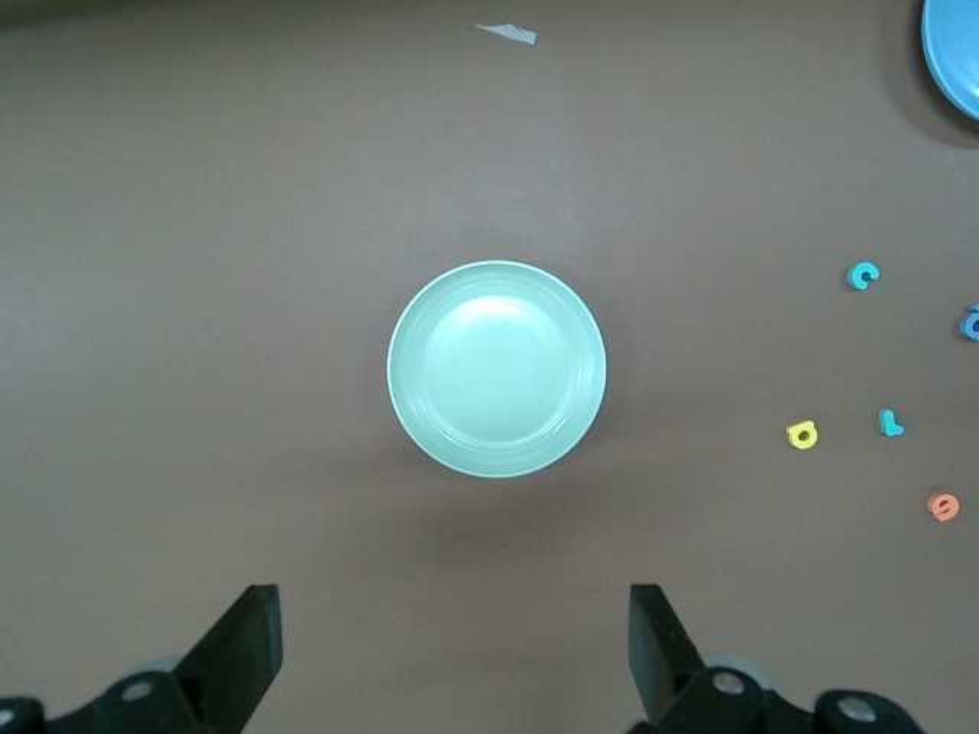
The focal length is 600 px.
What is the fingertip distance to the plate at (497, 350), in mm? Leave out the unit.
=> 395
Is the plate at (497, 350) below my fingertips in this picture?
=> no
